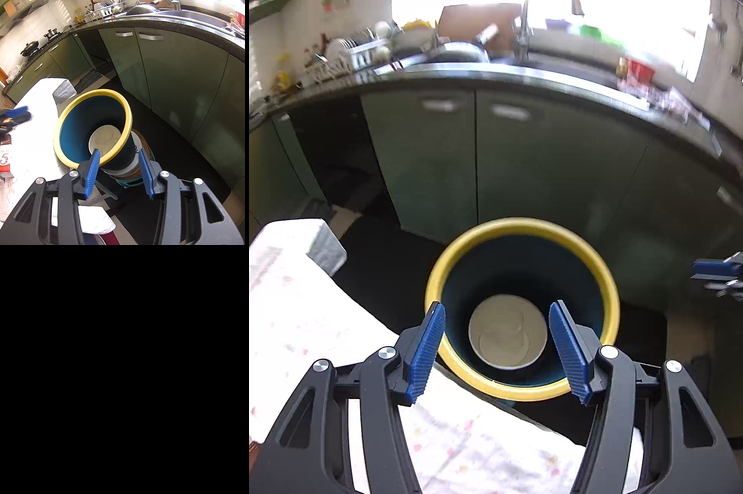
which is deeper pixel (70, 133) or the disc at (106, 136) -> The disc at (106, 136)
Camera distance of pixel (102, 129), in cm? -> 43.6 cm
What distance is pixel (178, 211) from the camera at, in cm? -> 4.2 cm
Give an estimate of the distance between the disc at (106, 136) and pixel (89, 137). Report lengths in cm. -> 7.4 cm
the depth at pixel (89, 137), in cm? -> 43.5 cm
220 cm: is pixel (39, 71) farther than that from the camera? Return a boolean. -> False
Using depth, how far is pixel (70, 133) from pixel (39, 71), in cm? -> 146.3 cm
